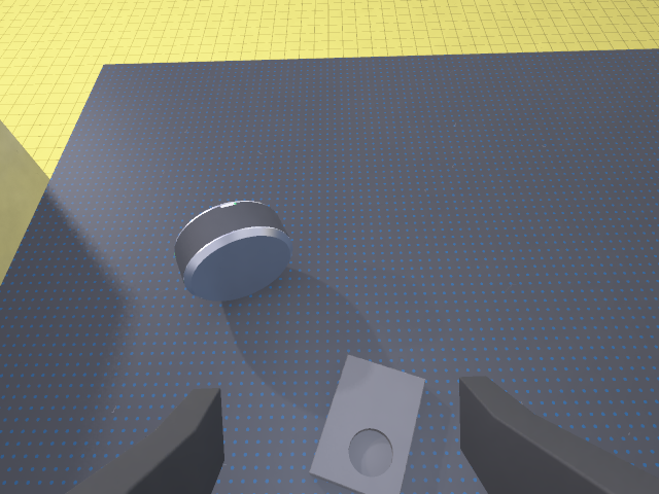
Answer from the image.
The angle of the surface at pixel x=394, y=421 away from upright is 90°.
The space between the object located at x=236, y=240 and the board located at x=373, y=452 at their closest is 8.5 cm.
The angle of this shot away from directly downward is 33°.
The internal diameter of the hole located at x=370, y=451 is 2.9 cm.
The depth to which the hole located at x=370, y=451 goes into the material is 0.7 cm.
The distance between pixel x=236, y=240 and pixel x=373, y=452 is 16.8 cm.
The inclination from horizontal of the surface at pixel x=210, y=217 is 9°.
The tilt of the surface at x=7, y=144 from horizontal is 90°.
